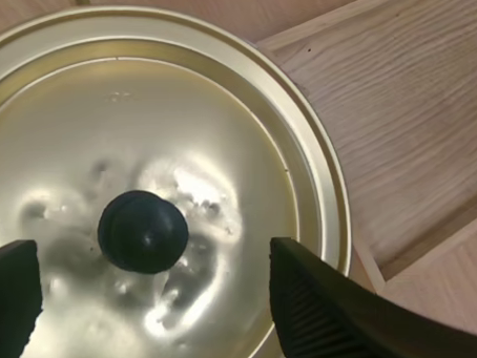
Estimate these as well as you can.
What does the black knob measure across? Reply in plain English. roughly 1.2 inches
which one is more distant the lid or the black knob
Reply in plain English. The lid is the farther one.
